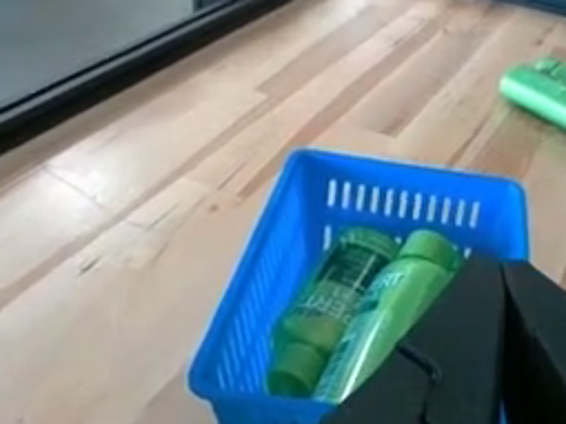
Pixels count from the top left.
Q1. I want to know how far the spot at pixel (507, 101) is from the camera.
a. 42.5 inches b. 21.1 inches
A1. b

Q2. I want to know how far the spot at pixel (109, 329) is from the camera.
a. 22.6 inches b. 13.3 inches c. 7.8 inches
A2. b

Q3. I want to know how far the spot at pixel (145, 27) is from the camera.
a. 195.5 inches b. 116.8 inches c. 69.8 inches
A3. b

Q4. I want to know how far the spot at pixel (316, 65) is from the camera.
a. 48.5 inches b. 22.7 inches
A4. b

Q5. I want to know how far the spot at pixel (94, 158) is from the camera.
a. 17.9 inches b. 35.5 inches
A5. a

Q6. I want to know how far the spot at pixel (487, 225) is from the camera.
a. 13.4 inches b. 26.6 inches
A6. a

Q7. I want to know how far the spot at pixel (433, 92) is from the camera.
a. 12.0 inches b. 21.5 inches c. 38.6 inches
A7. b

